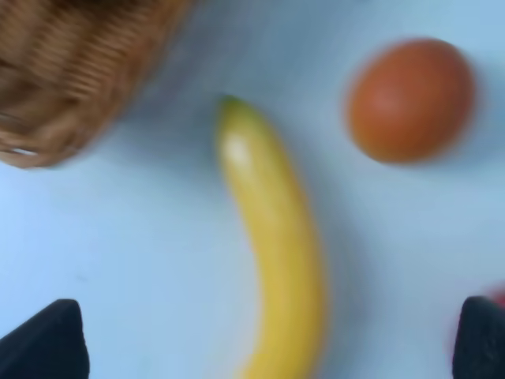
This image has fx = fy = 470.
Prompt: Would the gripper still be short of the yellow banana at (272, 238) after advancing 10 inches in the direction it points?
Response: No

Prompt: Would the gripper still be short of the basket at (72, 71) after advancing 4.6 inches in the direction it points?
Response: Yes

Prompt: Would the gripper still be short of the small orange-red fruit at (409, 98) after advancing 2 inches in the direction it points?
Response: Yes

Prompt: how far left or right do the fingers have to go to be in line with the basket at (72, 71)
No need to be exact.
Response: 10 centimetres to the left

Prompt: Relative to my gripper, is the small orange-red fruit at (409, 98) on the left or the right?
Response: Right

